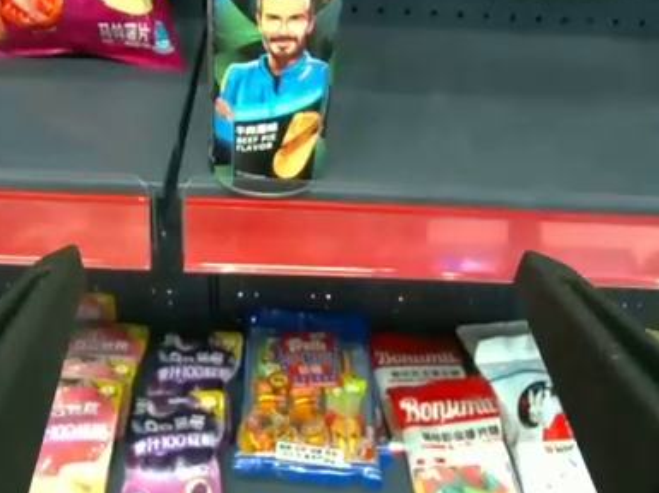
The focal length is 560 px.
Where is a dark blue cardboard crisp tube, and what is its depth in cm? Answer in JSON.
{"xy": [274, 12], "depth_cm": 24.0}
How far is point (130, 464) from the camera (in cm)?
62.5
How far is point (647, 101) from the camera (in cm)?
41.9
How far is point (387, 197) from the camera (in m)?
0.30
